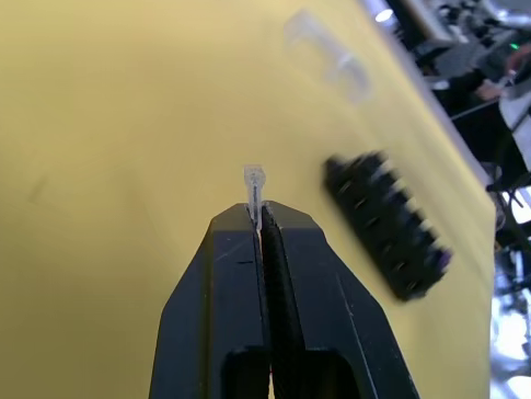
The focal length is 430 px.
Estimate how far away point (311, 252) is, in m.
0.072
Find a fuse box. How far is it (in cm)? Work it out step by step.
Position in the image: (384, 239)
Edges: (347, 160), (430, 286)
Size in pixels = sqrt((430 - 347)^2 + (286 - 160)^2) = 151 px
Actual size: about 9.3 cm
Depth = focal length * actual size / size in pixels = 430 * 9.3 / 151 = 26.5 cm
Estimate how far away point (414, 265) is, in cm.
26.5
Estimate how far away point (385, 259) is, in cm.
27.0
